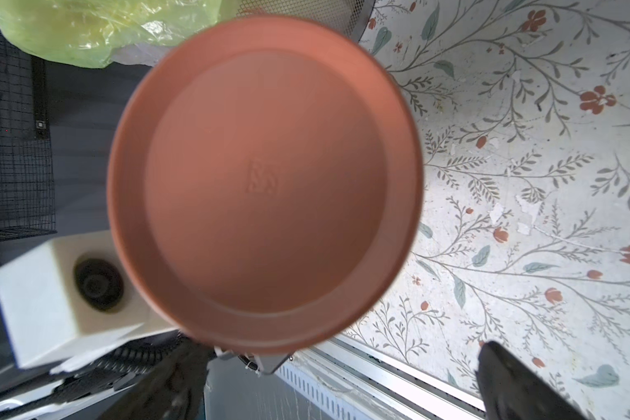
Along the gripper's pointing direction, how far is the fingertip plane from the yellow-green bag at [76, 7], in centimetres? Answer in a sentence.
The yellow-green bag at [76, 7] lies ahead of the gripper tips, along the gripper axis, by 15 centimetres.
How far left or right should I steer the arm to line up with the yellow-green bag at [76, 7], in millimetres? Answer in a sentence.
The lateral move that lines the hand up with the yellow-green bag at [76, 7] is 173 millimetres to the left.
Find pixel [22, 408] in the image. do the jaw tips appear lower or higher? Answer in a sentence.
In the image, the jaw tips appear higher than pixel [22, 408].
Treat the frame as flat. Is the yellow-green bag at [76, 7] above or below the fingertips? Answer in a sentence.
In the frame, the yellow-green bag at [76, 7] is above the fingertips.
